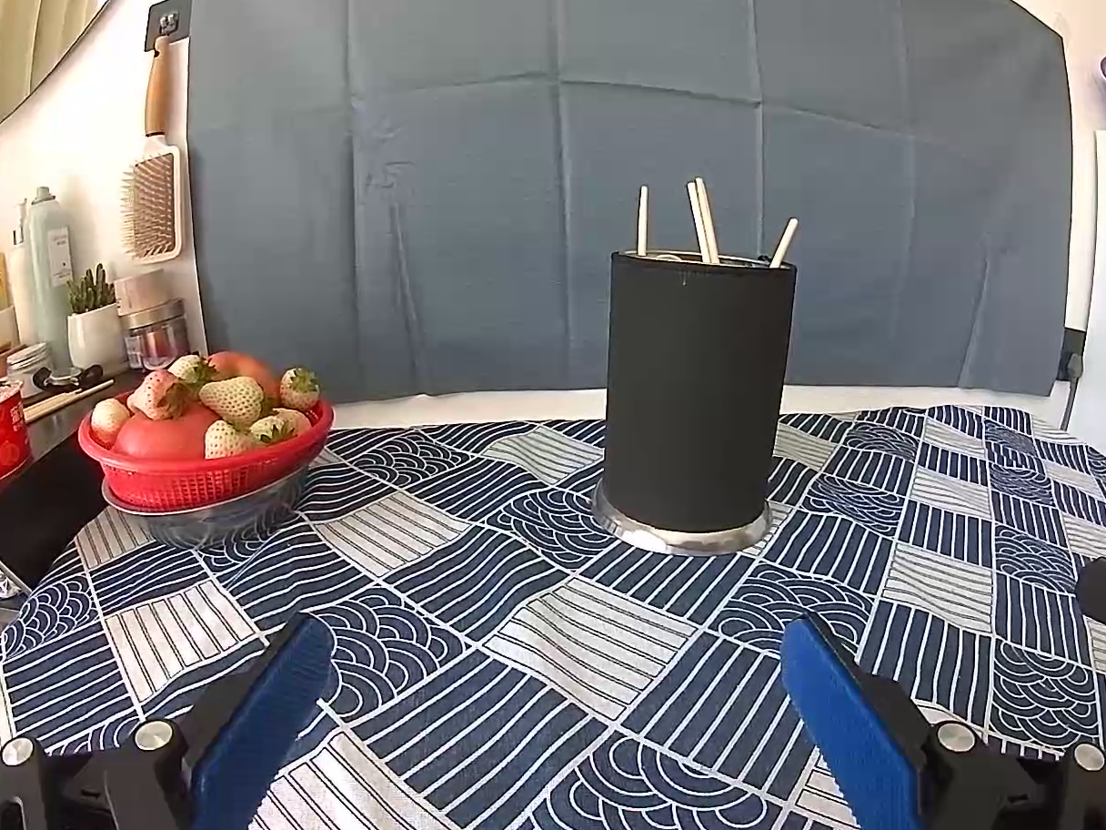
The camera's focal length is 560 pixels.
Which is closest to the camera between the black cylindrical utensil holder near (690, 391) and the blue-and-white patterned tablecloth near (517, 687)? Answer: The blue-and-white patterned tablecloth.
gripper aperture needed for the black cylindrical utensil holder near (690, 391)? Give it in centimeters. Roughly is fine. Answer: 10 centimeters.
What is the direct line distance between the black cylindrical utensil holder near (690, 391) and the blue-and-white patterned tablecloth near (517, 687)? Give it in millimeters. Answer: 168 millimeters.
